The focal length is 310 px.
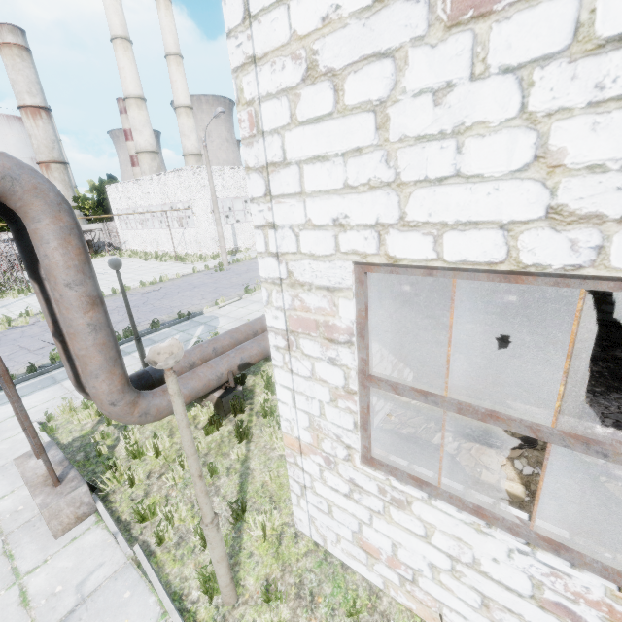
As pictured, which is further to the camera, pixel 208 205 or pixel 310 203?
pixel 208 205

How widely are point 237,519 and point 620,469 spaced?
5.58 m

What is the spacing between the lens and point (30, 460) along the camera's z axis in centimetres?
535

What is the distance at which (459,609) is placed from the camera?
3027 millimetres

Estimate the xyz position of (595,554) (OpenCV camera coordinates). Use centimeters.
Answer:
(203, 174, 222)

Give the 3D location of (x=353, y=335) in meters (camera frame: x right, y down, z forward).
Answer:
(0.37, 0.22, 2.75)

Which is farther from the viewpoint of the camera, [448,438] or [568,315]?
[568,315]

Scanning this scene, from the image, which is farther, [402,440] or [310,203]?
[402,440]

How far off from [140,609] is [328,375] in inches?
146

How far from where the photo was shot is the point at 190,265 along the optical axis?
85.7 feet

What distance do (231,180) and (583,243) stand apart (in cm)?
3247

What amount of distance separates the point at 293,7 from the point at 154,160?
48.7m

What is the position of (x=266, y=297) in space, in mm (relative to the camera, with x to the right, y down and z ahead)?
(-467, -139, 3283)

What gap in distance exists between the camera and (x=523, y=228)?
1768 mm

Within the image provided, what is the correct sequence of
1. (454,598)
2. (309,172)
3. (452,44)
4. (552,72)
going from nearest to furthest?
(552,72) → (452,44) → (309,172) → (454,598)

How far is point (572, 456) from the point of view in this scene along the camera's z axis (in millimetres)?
4516

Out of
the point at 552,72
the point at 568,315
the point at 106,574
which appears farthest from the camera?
the point at 568,315

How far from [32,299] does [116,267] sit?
17069 millimetres

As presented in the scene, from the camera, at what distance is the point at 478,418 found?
233 centimetres

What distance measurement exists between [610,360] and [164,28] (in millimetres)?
58342

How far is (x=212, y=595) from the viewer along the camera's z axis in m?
3.71

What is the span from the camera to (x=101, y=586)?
3.97 metres

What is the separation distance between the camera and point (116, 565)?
4.20m
